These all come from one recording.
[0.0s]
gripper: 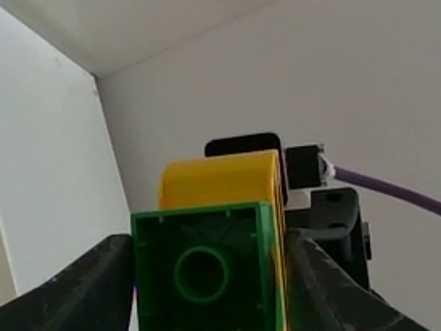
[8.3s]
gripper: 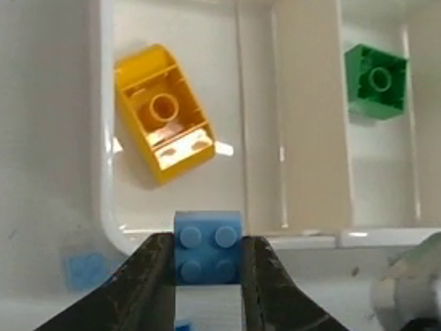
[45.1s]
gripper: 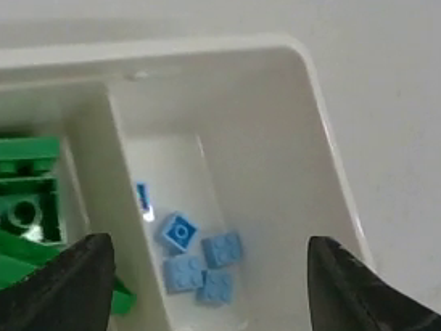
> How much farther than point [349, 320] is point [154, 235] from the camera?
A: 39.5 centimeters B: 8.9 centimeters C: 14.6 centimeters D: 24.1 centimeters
D
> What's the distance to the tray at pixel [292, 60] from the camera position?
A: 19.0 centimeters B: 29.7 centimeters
B
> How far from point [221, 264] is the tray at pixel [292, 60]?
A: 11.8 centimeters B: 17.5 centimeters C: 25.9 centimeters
A
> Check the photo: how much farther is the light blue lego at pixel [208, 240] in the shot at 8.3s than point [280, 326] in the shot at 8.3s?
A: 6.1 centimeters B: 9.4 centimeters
A
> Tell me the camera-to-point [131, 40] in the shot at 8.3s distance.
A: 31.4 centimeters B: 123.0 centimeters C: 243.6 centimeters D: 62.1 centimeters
A
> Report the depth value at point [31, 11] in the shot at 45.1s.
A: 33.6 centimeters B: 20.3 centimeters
A
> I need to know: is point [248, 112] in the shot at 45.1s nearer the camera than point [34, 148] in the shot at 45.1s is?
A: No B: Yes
A
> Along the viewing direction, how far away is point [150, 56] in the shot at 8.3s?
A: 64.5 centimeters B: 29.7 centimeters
B
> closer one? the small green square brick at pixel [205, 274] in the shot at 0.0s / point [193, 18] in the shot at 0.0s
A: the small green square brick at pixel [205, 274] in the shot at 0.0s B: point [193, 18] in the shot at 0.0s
A
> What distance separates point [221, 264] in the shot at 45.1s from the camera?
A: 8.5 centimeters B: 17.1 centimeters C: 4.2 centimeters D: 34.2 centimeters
D
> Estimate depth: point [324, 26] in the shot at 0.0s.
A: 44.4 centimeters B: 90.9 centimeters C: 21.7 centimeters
B
